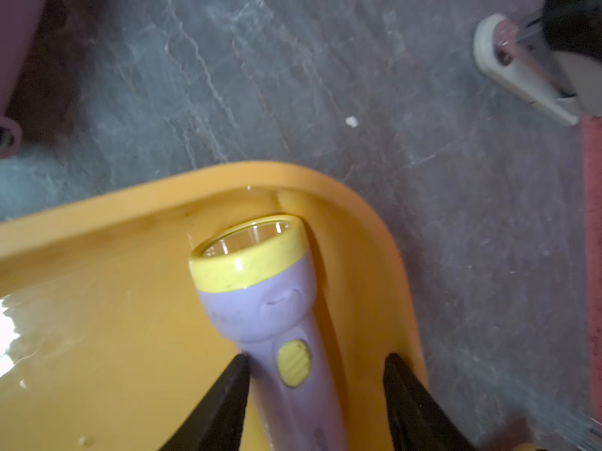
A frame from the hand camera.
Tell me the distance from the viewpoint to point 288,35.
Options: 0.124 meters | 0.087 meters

0.124 meters

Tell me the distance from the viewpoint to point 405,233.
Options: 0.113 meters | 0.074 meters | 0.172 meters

0.172 meters

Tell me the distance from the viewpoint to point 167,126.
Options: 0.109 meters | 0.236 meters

0.109 meters

